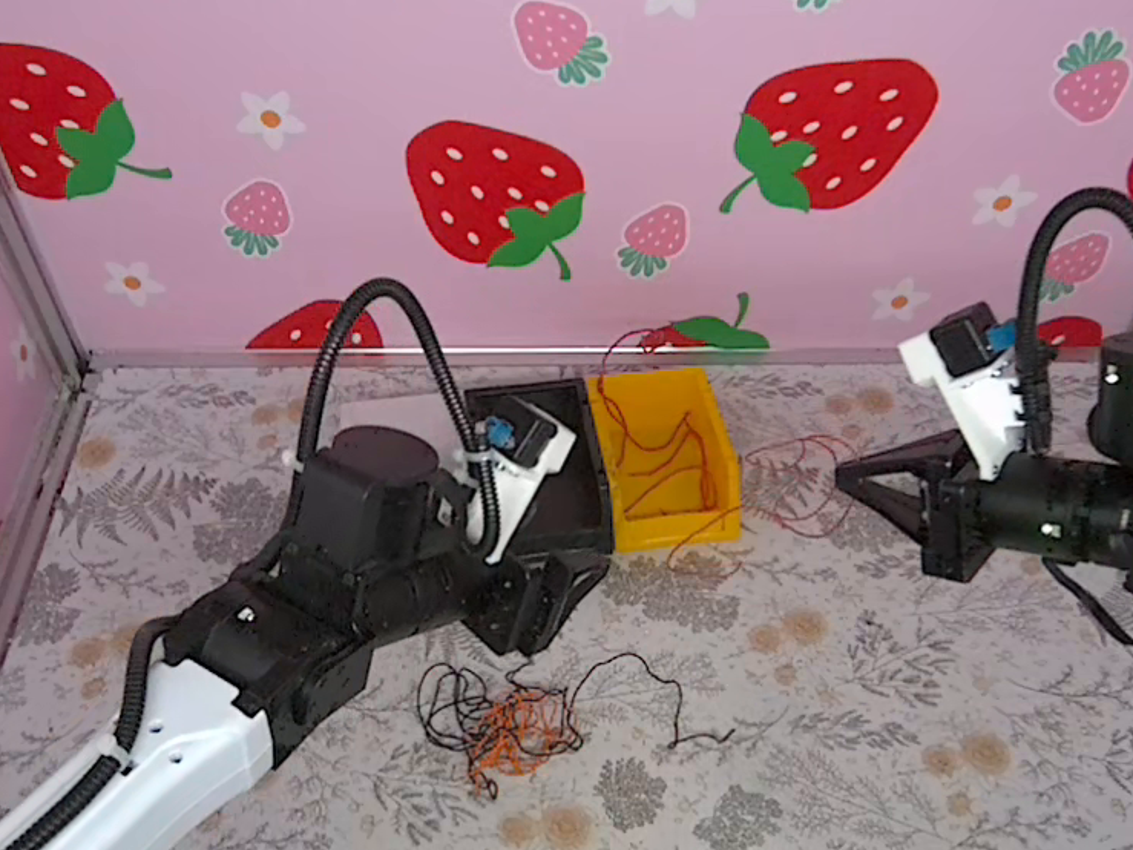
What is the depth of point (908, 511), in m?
0.686
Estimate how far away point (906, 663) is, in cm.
99.7
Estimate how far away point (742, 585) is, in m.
1.052
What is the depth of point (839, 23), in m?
0.983
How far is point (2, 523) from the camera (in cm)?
114.3
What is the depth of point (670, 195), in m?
1.119
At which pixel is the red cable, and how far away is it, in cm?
(649, 448), 114.4 cm
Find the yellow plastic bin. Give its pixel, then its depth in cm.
(672, 470), 110.2 cm
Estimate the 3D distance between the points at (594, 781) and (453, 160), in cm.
59.6
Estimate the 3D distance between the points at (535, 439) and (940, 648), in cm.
55.1
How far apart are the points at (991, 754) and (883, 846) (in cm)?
13.1
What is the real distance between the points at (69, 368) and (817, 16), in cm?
86.0
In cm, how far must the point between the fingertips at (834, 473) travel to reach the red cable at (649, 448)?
43.8
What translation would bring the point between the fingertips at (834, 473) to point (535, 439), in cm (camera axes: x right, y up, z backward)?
-19.0, 2.0, 7.6
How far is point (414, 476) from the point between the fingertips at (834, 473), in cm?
28.7
